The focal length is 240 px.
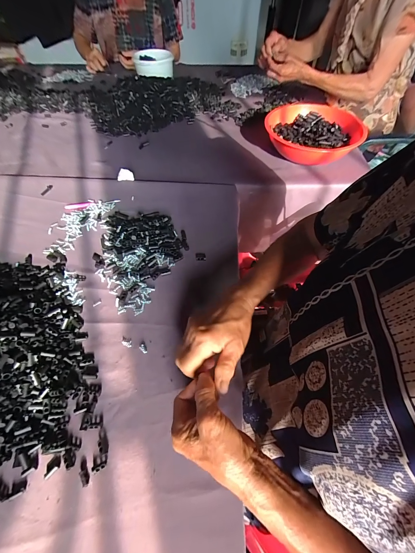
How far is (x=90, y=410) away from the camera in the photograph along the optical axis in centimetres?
31.4

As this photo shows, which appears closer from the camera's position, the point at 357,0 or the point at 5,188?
the point at 5,188

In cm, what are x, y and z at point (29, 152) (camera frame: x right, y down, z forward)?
(-51.3, -35.7, 69.4)

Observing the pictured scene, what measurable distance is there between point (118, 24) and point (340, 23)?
2.853ft

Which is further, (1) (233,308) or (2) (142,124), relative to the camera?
(2) (142,124)

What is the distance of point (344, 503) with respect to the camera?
0.18m

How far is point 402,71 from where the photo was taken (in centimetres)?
72.9

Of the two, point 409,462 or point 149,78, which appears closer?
point 409,462

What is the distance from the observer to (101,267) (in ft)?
1.45

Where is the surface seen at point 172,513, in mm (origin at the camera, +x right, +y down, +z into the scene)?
(-39, 260, 265)

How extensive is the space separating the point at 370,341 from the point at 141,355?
0.953 ft

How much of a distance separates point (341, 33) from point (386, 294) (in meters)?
1.04

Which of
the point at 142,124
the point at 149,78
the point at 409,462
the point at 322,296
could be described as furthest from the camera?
the point at 149,78

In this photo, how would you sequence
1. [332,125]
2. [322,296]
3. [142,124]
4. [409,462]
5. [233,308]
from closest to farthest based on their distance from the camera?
1. [409,462]
2. [322,296]
3. [233,308]
4. [332,125]
5. [142,124]

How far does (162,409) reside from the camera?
1.044 feet

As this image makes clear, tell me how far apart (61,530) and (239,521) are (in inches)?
7.45

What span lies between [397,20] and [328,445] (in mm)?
977

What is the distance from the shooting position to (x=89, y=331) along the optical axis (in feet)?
1.23

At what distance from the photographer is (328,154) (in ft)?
1.89

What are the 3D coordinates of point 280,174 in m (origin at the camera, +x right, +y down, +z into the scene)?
(0.191, -0.266, 0.628)

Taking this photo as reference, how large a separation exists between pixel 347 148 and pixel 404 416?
2.050 feet

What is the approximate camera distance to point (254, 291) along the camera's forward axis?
0.33 m

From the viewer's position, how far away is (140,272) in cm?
43.6
